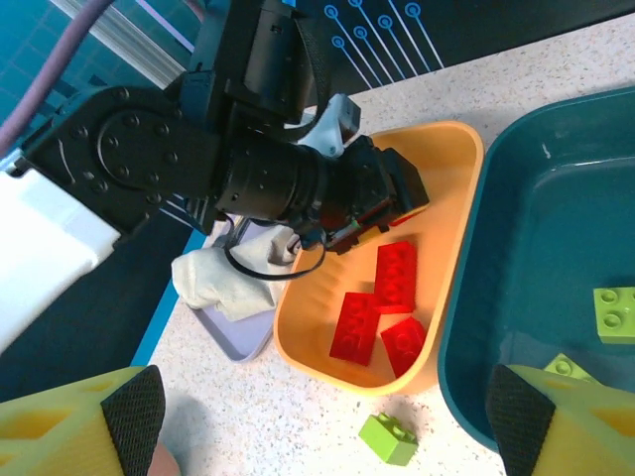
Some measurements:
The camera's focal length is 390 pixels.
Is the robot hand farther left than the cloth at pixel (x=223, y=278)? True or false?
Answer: false
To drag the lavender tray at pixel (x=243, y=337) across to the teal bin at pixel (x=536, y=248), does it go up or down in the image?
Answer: up
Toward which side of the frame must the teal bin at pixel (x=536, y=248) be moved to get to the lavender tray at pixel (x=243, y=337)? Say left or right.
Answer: left
